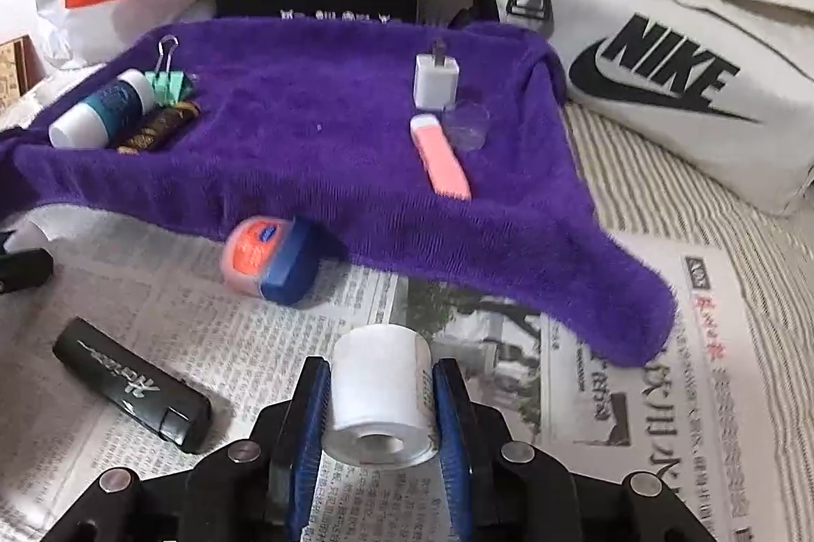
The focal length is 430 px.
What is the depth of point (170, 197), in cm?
17.8
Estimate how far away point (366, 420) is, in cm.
9.3
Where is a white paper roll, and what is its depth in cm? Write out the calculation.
Position in the image: (381, 394)
Endpoints: (330, 396), (432, 396)
Span in the image = 432 - 330 = 102 px
Physical span ≈ 2.5 cm
Distance from the camera = focal length · physical span / span in the image = 430 · 2.5 / 102 = 10.5 cm
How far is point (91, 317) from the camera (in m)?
0.159
